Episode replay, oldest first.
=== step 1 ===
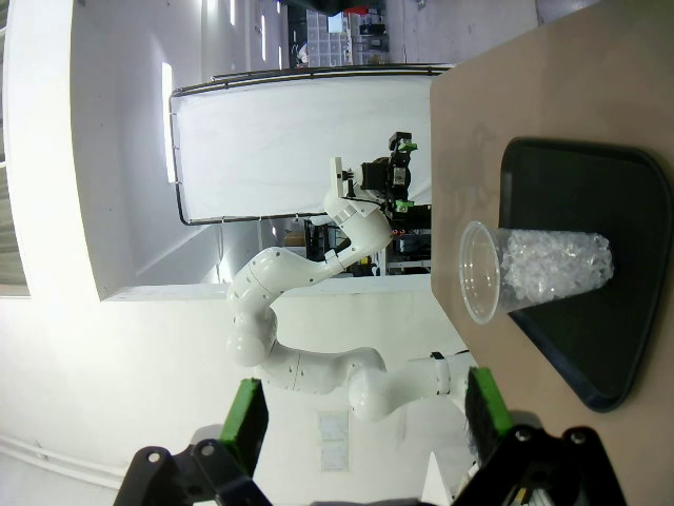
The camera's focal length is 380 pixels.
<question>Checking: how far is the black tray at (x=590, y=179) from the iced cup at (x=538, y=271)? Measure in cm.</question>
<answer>14 cm</answer>
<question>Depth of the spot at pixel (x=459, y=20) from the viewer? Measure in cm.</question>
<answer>261 cm</answer>
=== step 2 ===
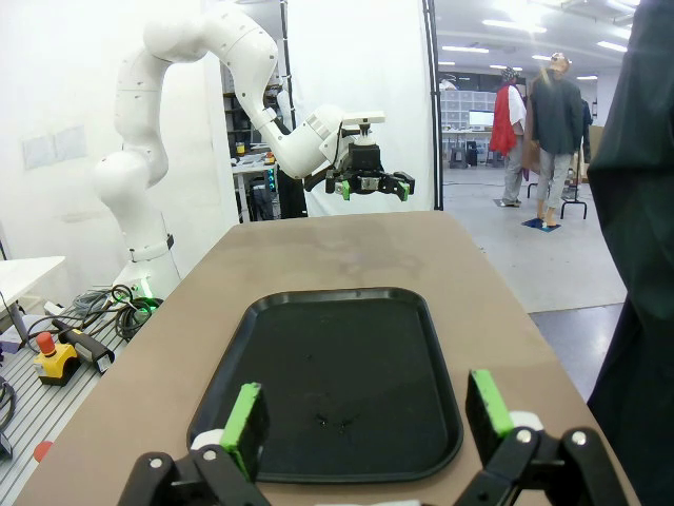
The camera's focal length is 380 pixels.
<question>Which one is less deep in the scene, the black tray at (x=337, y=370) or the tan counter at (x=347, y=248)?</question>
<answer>The black tray</answer>
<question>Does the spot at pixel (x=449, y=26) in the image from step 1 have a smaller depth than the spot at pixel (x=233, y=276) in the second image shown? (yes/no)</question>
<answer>No</answer>
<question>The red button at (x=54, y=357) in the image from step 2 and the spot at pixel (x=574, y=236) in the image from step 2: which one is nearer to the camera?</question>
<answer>The red button at (x=54, y=357) in the image from step 2</answer>
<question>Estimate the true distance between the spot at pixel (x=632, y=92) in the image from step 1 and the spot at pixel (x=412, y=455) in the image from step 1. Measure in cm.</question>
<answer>265 cm</answer>
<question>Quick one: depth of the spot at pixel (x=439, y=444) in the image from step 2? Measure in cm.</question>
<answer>31 cm</answer>
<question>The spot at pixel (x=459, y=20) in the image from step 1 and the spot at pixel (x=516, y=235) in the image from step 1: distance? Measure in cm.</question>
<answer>320 cm</answer>
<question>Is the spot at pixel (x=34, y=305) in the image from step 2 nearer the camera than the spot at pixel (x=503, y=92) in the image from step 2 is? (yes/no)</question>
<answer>Yes</answer>
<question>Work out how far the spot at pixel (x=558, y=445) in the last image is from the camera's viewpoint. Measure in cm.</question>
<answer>9 cm</answer>
